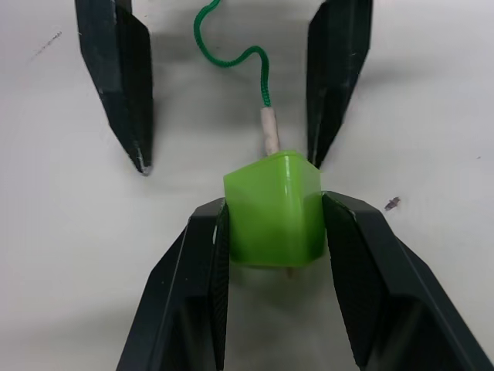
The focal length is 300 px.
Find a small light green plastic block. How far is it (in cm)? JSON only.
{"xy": [273, 195], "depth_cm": 8.3}
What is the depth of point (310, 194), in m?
0.089
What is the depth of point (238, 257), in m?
0.090
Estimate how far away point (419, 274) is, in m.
0.061
